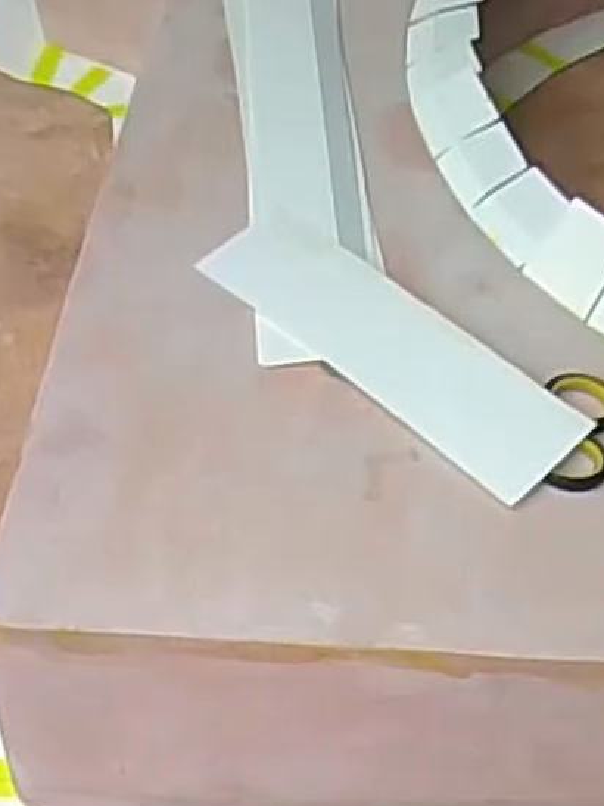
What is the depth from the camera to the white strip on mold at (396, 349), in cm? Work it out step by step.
Edge pixels: (233, 239), (555, 469)
Physical size across the view ≈ 19.0 cm
Apparent size = √((555 − 233)² + (469 − 239)²) = 396 px
Focal length ≈ 1040 px
Distance from the camera = focal length × physical size / apparent size = 1040 × 19.0 / 396 = 49.9 cm
